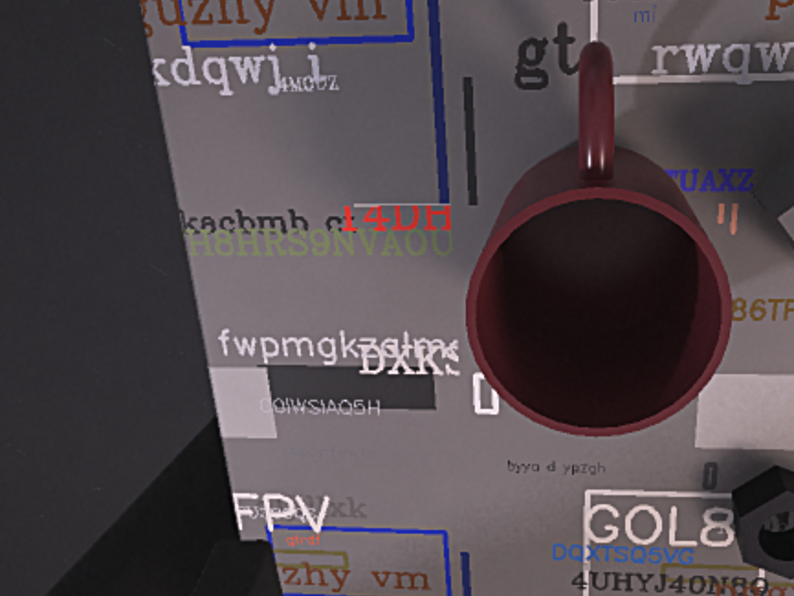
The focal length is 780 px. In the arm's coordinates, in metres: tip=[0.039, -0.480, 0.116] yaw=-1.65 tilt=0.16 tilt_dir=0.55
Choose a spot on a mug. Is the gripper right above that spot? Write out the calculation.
Mug: at (598, 285)
Spot straight below the gripper: (585, 237)
Offset right in the image ≈ 0.006 m
Offset up in the image ≈ -0.020 m
Image right, in the arm's axes = (cos(yaw), sin(yaw)) = (cos(-1.65), sin(-1.65)) = (-0.079, -0.997)
Image up, in the arm's axes = (-sin(yaw), cos(yaw)) = (0.997, -0.079)
Move = offset right × image right + offset up × image up = 0.006 × (-0.079, -0.997) + (-0.020) × (0.997, -0.079) = (-0.020, -0.004) m
Target = tip + move = (0.039, -0.480) + (-0.020, -0.004) = (0.019, -0.484) m
Length of the move = √((-0.020)² + (-0.004)²) = 0.02040 m
Lined up (within 0.02 m)? 0.02040 ≥ 0.02, so no
